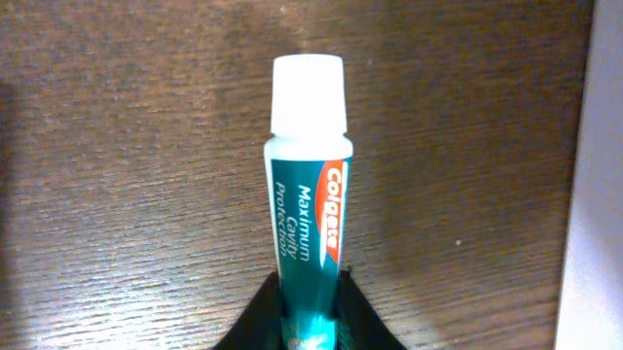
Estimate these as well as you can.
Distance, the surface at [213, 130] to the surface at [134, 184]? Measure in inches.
1

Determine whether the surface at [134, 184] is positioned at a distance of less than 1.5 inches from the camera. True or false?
False.

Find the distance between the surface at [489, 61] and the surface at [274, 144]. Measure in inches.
3

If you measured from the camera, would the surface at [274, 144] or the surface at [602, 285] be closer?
surface at [274, 144]

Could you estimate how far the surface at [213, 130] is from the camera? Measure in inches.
4

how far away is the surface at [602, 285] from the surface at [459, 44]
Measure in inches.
3

